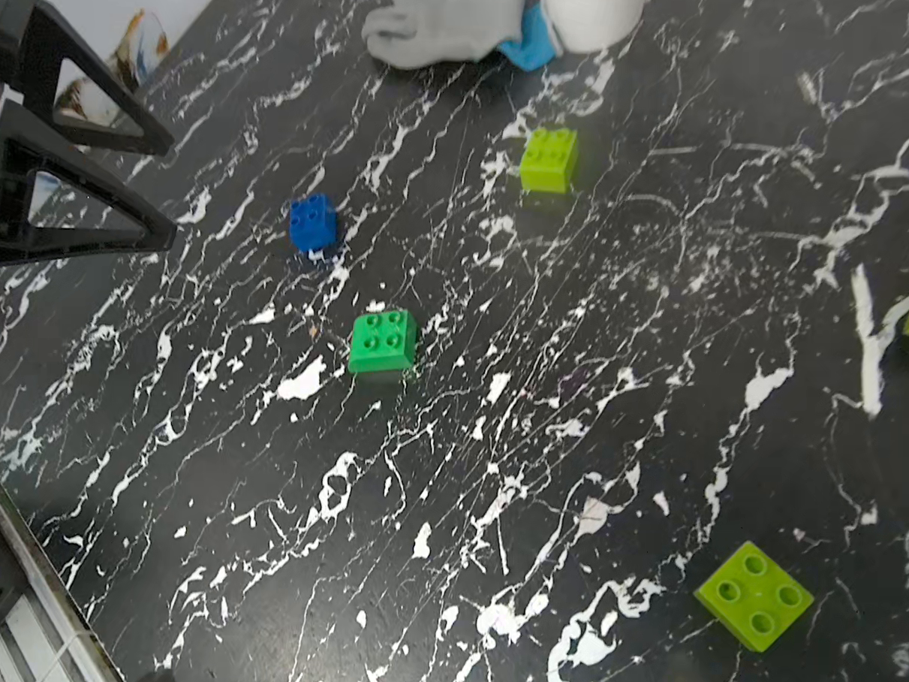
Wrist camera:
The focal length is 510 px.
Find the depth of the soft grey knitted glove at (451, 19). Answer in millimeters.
Approximately 421 millimeters.
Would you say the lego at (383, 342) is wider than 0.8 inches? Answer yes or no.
Yes.
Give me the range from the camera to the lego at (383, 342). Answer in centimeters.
It's roughly 34.2 centimeters from the lens.
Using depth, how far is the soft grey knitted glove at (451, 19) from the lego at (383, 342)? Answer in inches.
Best guess: 10.9 inches.
